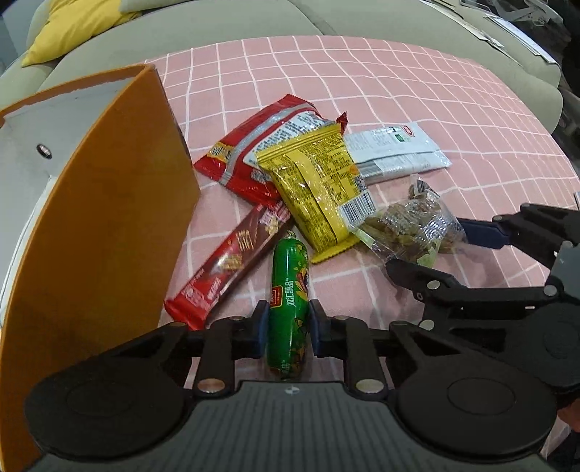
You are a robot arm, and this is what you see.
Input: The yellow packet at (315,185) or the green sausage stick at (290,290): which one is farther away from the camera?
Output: the yellow packet
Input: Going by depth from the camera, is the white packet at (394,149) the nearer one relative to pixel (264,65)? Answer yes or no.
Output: yes
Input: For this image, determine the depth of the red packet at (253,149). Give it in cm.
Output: approx. 19.1 cm
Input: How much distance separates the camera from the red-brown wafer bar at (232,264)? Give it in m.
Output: approx. 0.163 m
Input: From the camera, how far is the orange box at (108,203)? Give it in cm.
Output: approx. 9.9 cm
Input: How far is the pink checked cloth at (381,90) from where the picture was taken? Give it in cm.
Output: approx. 27.4 cm
